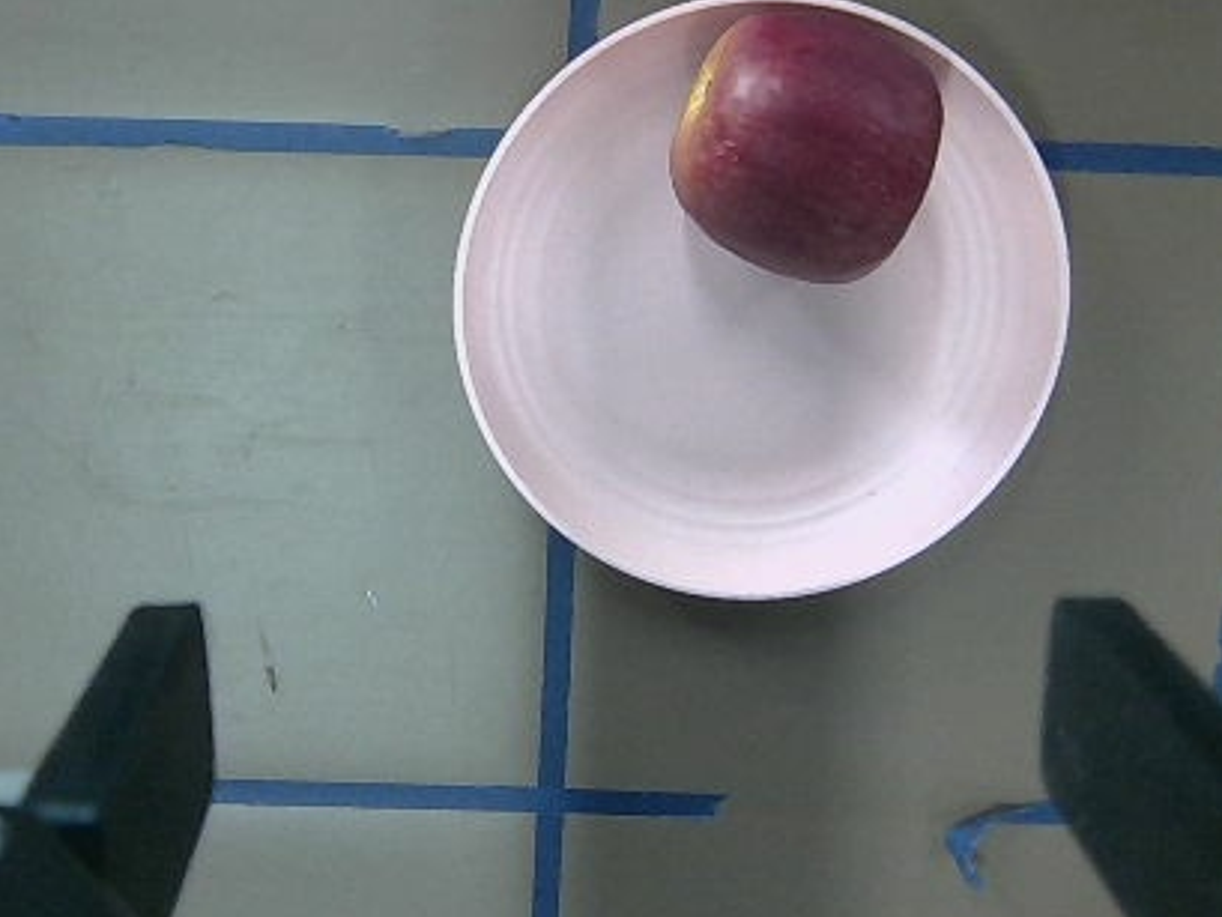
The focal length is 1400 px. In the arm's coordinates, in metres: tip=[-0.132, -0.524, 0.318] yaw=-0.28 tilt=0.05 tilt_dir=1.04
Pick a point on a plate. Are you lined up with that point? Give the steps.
Plate: pixel (733, 431)
Where the gripper would land: (567, 272)
Error right in the picture ≈ 0.057 m
Error up in the picture ≈ -0.056 m
Picture right, in the arm's axes = (cos(yaw), sin(yaw)) = (cos(-0.28), sin(-0.28)) = (0.961, -0.276)
Picture up, in the arm's axes = (-sin(yaw), cos(yaw)) = (0.276, 0.961)
Move = error right × picture right + error up × picture up = 0.057 × (0.961, -0.276) + (-0.056) × (0.276, 0.961) = (0.039, -0.070) m
Goal = tip + move = (-0.132, -0.524) + (0.039, -0.070) = (-0.093, -0.594) m
Distance to move = √(0.039² + (-0.070)²) = 0.080 m
Lined up (within 0.02 m)? 0.080 ≥ 0.02, so no
